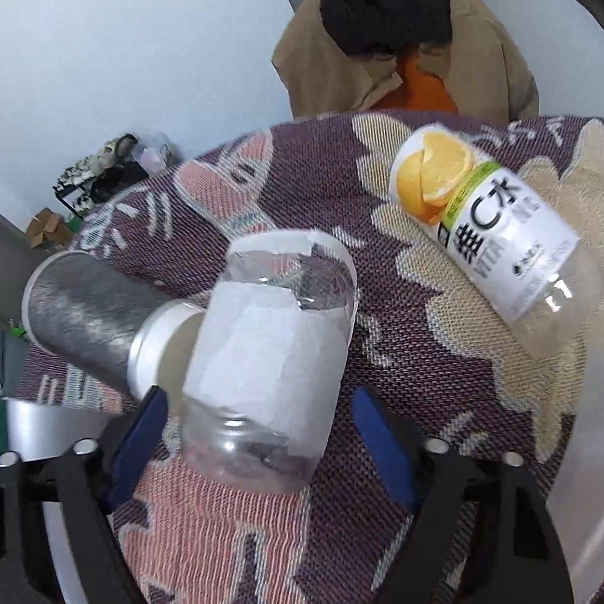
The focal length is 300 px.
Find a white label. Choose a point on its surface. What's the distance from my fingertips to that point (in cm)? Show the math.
Where the fingertips would meet: at (260, 389), depth: about 12.9 cm
White label: at (273, 358), depth: about 10.2 cm
Forward = object depth - fingertip depth = 10.2 - 12.9 = -2.7 cm
Right of the fingertips: about 0.4 cm
Down from the fingertips: about -1.9 cm
Total distance = sqrt(forward^2 + right^2 + down^2) = sqrt((-2.7)^2 + 0.4^2 + (-1.9)^2) = 3.3 cm
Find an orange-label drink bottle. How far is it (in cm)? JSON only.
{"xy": [495, 233], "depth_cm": 9.7}
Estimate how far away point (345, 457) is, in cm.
13.1
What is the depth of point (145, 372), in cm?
12.7
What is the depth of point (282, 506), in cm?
12.9
